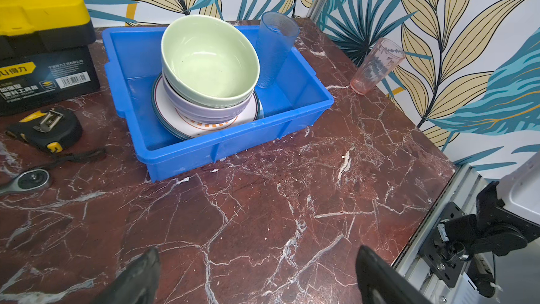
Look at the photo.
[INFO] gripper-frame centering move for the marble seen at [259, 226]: Right by 0.005m; down by 0.188m
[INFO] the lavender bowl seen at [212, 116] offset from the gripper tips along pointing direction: 0.249m
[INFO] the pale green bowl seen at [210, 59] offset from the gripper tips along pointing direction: 0.347m
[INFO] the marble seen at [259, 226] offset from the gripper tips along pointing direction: 0.183m
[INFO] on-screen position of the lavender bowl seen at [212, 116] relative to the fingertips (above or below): Above
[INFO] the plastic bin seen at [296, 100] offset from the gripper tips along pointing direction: 0.421m
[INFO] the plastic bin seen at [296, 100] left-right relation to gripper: Right
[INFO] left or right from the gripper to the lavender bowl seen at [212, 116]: Left
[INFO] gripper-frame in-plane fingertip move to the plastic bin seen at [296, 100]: Right by 0.097m; down by 0.061m
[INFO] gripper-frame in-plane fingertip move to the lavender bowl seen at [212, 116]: Left by 0.069m; down by 0.031m
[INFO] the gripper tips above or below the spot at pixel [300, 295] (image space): Above
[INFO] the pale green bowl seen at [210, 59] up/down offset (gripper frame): Up by 0.037m
